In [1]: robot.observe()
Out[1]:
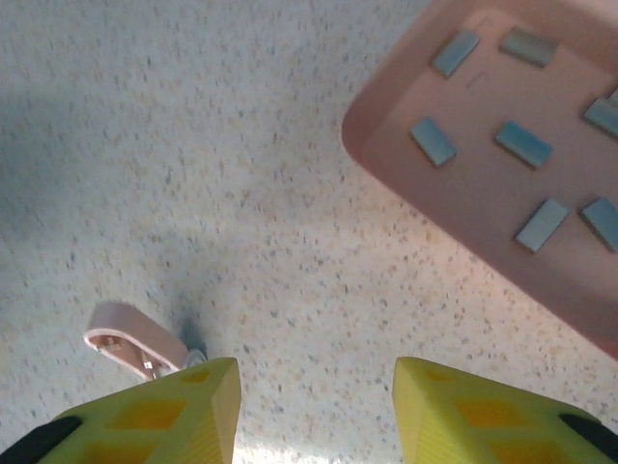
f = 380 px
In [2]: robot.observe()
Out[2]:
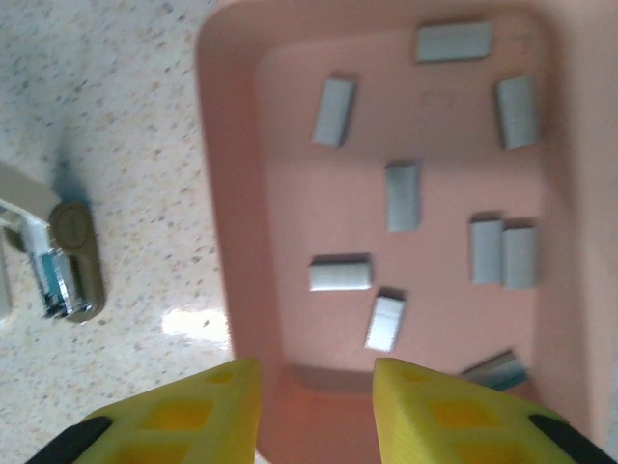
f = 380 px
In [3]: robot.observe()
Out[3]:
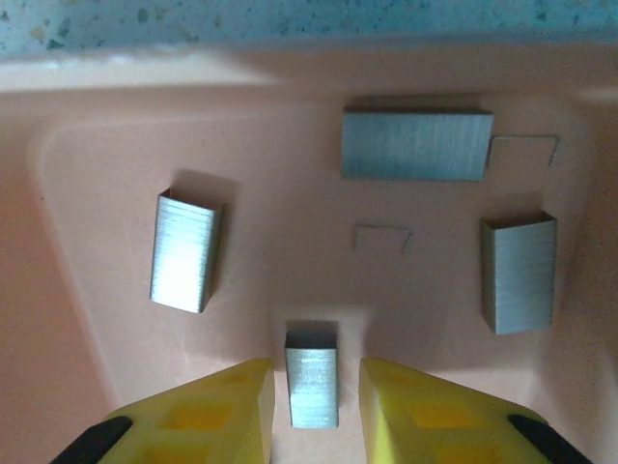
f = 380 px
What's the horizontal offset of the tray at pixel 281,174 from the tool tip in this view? left 0.3 inches
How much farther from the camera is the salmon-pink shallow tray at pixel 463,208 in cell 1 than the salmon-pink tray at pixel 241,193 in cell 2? 2.0 inches
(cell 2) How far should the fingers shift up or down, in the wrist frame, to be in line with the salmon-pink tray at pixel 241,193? up 0.8 inches
